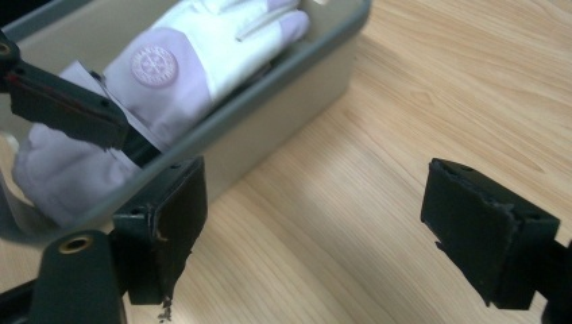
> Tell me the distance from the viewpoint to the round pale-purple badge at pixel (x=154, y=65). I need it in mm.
around 204 mm
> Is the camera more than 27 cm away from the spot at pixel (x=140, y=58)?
no
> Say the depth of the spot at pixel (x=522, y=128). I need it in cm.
around 23.2 cm
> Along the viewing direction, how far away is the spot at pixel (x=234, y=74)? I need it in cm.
around 20.1 cm
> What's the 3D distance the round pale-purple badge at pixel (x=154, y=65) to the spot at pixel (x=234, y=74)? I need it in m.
around 0.057 m
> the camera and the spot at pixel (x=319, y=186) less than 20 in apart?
yes
